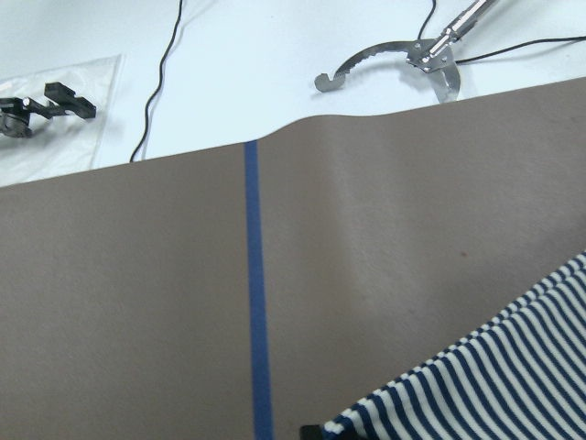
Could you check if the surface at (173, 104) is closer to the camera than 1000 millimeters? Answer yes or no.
Yes.

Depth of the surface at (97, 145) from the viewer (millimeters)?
The surface at (97, 145) sits about 511 millimeters away.

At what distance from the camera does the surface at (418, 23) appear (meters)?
0.518 meters.

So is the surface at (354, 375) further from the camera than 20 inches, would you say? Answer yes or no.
No.

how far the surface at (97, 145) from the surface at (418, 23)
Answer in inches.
They're about 16.4 inches apart.

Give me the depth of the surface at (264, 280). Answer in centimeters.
I'd estimate 25.8 centimeters.

